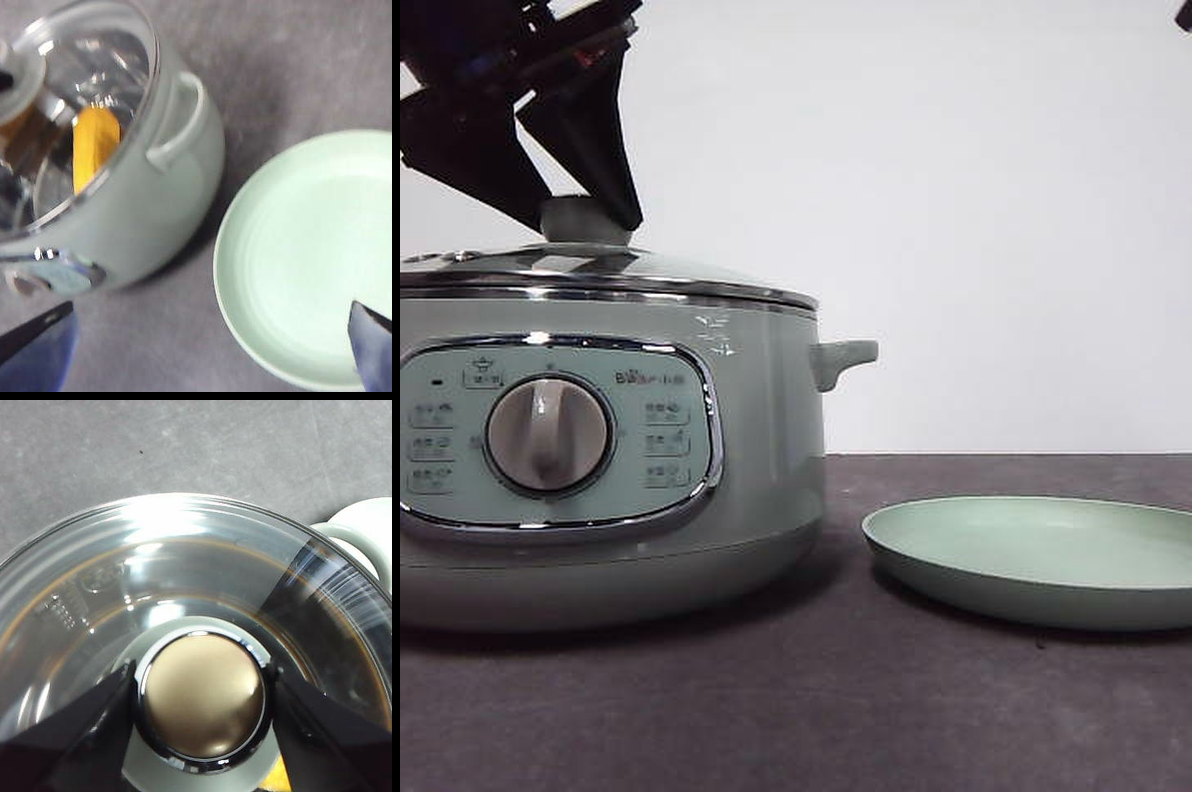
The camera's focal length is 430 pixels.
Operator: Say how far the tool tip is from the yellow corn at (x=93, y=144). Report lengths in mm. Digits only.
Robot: 307
